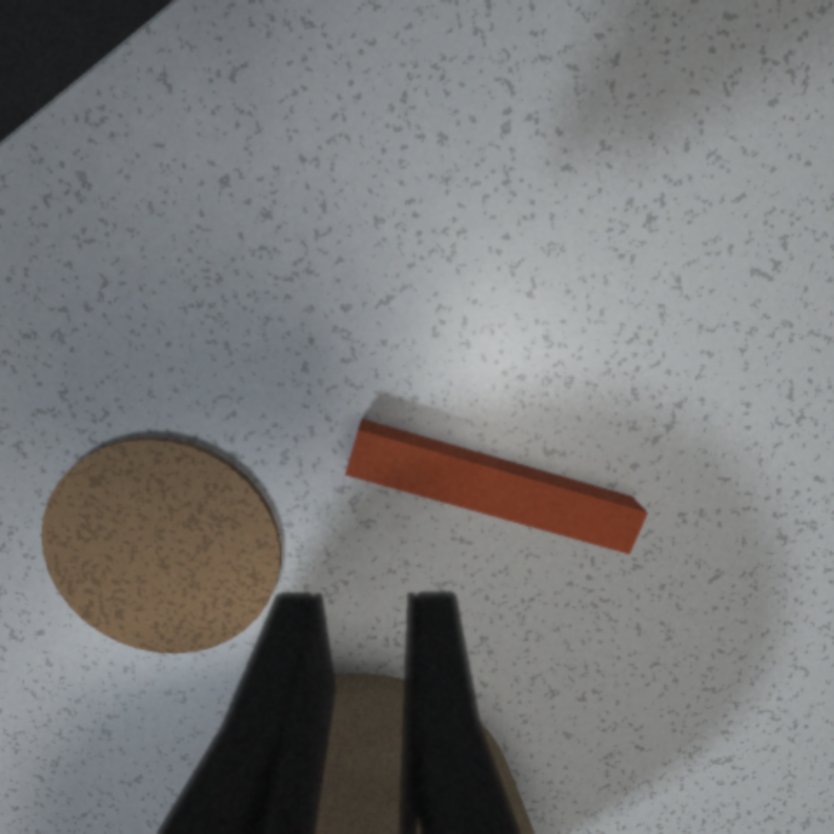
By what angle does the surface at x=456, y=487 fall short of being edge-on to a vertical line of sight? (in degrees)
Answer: 90°
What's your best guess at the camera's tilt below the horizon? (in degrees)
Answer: 75°
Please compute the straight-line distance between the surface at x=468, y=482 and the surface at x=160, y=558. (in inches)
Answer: 5 in
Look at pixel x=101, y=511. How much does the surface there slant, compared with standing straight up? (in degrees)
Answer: 90°
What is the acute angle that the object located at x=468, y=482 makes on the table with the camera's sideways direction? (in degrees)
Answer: 17°
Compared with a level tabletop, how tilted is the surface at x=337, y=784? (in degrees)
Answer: 82°
